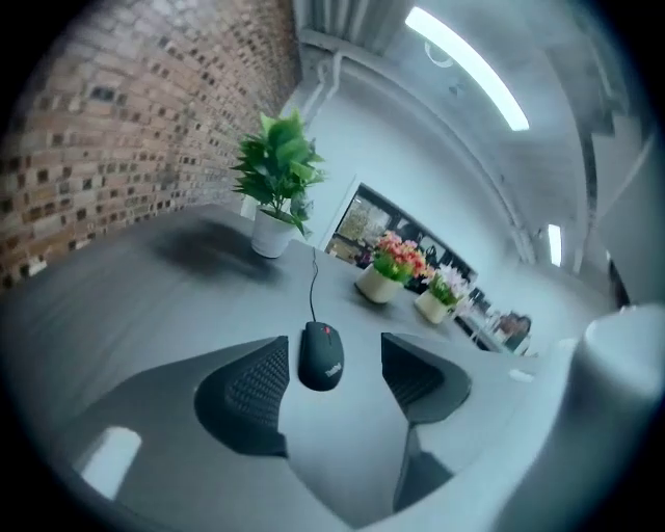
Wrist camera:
Query: Locate a mouse with one point. Don't guess: give "unknown" if it isn't shown.
Result: [320, 356]
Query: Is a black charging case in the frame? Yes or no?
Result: No.
Query: How far off is the surface at [315, 192] from whoever took this picture? (in m)
Result: 2.030 metres.
Query: Need the camera-distance difference: the surface at [285, 245] minus the surface at [357, 407]. (in m)
Result: 0.215 metres.
